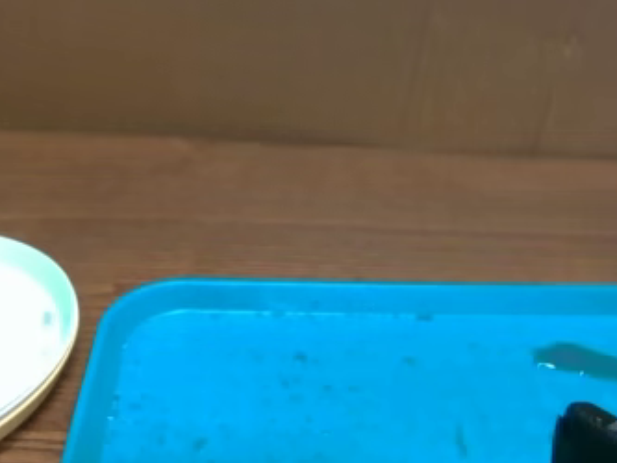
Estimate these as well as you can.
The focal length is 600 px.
- L/R of the tray at (310, 412) w.r.t. gripper: Right.
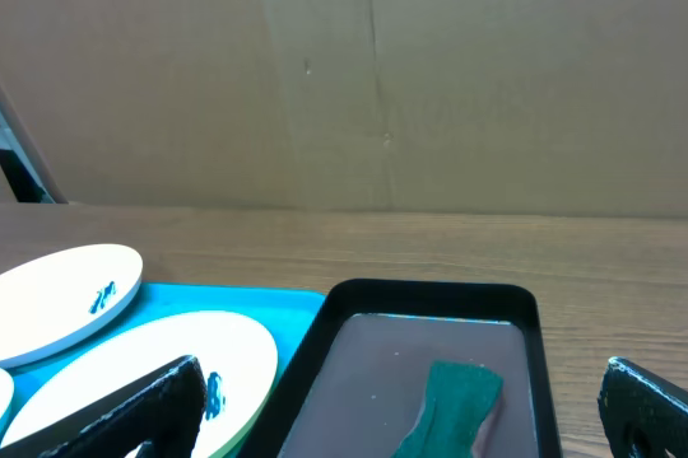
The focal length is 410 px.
- L/R of the black tray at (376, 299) w.r.t. gripper: Left.
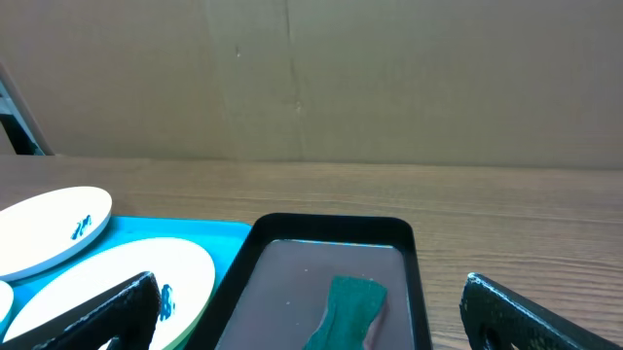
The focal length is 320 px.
- L/R of the green sponge w.r.t. gripper: Right.
